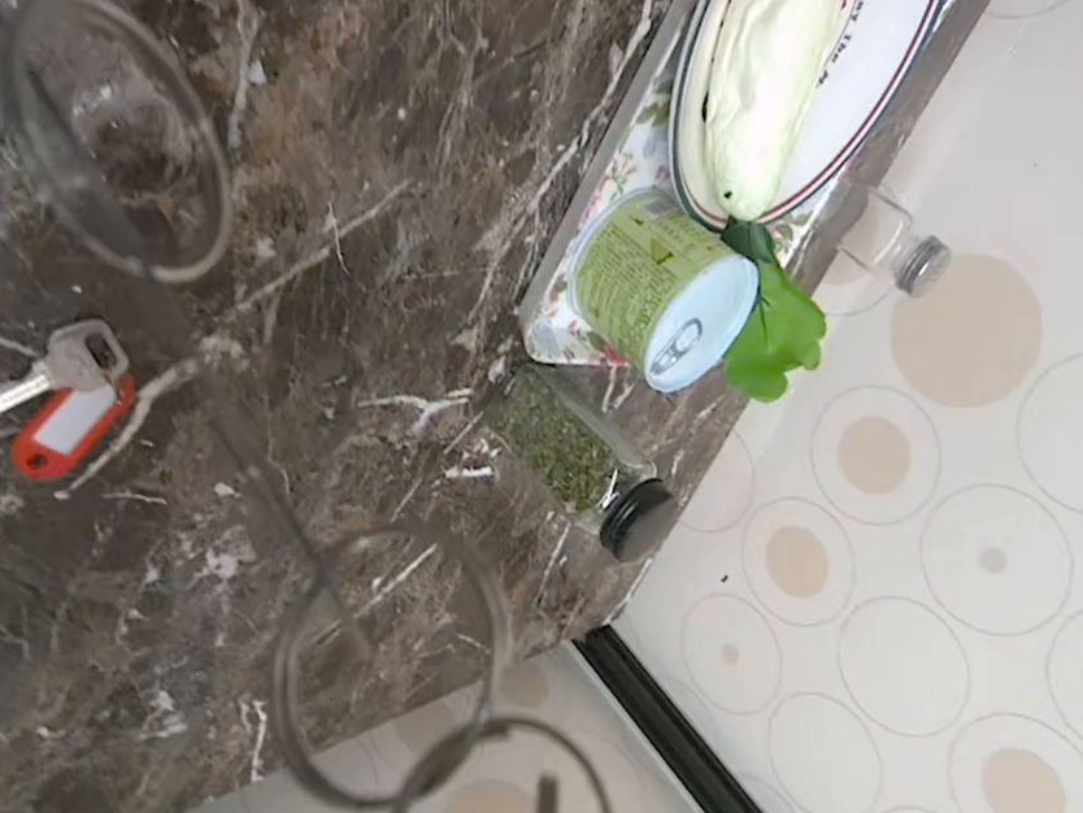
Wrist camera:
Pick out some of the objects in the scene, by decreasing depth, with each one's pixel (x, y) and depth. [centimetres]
- small glass shaker: [883, 239], 52.8 cm
- green leaf: [783, 331], 44.1 cm
- small glass shaker: [600, 479], 43.2 cm
- green can: [661, 290], 40.4 cm
- red key tag: [73, 422], 30.7 cm

